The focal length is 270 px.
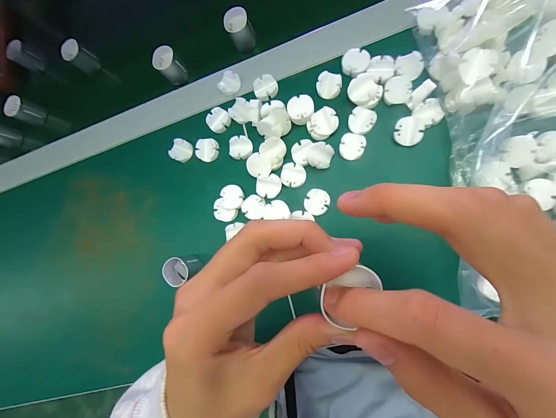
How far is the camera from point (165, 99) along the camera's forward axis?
0.338 m

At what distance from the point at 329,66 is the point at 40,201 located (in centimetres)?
42.3

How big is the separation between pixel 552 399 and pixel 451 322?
27 mm

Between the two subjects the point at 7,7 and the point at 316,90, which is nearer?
the point at 316,90

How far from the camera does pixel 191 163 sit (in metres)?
0.327

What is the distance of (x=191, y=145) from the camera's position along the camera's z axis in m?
0.326

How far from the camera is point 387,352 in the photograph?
0.101 m

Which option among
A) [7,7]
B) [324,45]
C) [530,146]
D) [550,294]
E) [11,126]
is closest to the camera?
[550,294]

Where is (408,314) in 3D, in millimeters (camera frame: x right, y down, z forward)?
(43, 35, 88)

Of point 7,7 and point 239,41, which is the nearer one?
point 239,41

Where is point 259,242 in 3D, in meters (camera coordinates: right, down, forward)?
(-0.009, 0.017, 0.131)

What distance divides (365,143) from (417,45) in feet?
0.360

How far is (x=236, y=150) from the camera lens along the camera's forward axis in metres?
0.308

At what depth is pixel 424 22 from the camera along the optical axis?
26.8 cm

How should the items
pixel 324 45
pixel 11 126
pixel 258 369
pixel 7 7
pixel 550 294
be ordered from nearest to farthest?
pixel 550 294
pixel 258 369
pixel 324 45
pixel 11 126
pixel 7 7

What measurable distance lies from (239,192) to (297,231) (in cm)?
18.1

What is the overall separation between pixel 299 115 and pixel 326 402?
0.329 m

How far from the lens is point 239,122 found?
1.034 feet

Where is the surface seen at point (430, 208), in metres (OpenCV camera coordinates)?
(0.054, 0.000, 0.095)

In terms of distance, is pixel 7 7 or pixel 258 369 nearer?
pixel 258 369

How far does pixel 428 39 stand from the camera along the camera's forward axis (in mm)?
263

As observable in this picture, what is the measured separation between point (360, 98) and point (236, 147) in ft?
0.471

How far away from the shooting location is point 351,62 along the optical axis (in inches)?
11.14
